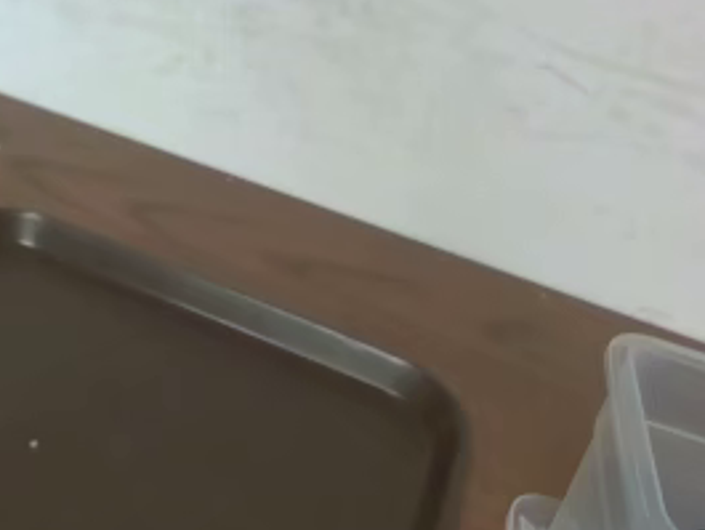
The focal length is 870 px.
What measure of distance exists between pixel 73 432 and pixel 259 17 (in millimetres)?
349

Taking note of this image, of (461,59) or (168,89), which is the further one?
(168,89)

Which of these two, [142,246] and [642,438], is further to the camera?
[142,246]

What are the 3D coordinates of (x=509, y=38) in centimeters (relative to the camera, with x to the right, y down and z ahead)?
(9.7, -14.3, 56.8)

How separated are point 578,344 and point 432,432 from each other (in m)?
0.170

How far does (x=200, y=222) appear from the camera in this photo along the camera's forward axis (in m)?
0.560

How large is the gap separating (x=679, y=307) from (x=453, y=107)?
202 millimetres

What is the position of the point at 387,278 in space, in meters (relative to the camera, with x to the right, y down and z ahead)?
(0.020, 0.009, 0.565)

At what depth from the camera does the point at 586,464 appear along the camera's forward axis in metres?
0.328

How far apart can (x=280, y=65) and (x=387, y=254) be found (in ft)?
0.496

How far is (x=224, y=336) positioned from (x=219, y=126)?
0.769ft

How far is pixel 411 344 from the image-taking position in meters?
0.498

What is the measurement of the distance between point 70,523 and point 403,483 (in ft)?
0.490

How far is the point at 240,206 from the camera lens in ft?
1.961

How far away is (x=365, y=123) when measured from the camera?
0.608 metres

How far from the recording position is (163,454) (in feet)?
1.164

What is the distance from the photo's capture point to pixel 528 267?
622mm

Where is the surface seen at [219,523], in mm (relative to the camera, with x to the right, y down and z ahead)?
(-52, 101, 331)

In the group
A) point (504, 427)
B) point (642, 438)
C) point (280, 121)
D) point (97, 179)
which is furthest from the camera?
point (280, 121)

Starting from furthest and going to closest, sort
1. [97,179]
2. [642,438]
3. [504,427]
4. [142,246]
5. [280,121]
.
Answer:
[280,121]
[97,179]
[142,246]
[504,427]
[642,438]

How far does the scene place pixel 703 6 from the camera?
0.539 metres

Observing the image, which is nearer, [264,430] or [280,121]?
[264,430]

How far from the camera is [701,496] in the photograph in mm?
365
